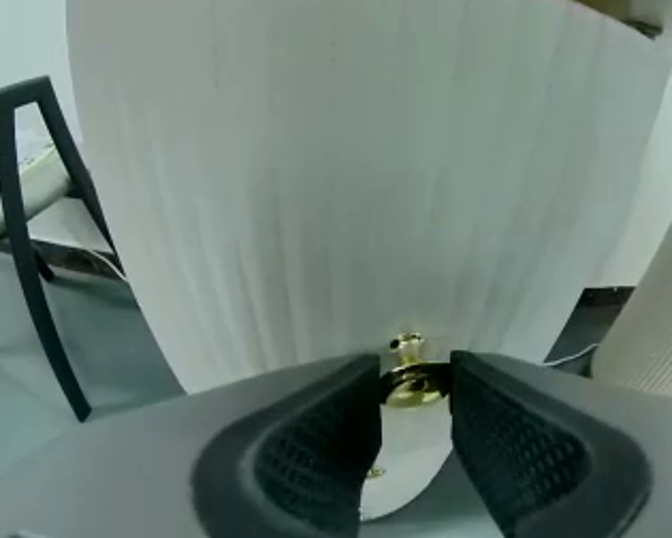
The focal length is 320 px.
- the spot at pixel x=188, y=159 depth from viewpoint: 0.085 metres
- spatial distance the spot at pixel x=421, y=114 to the spot at pixel x=417, y=317: 0.067 metres
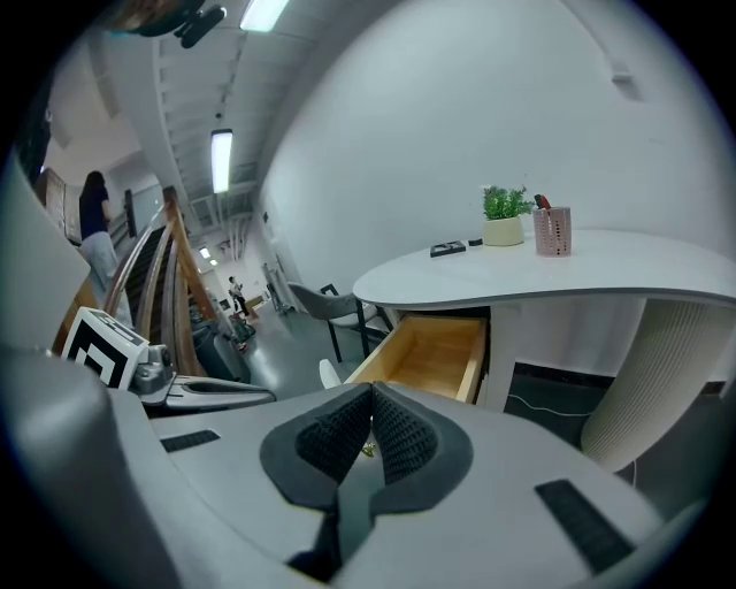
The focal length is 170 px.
- the spot at pixel x=317, y=228 depth from viewpoint: 1.638 metres
- spatial distance the spot at pixel x=271, y=200 to the spot at pixel x=403, y=261: 2.575 metres
